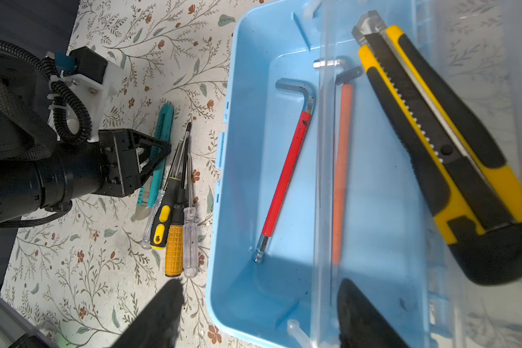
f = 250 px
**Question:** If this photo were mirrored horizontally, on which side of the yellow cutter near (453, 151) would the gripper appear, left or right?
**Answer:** right

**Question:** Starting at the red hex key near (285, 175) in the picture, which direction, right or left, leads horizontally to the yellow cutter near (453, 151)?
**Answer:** right

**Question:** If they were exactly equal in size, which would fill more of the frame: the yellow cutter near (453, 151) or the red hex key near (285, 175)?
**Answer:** the yellow cutter

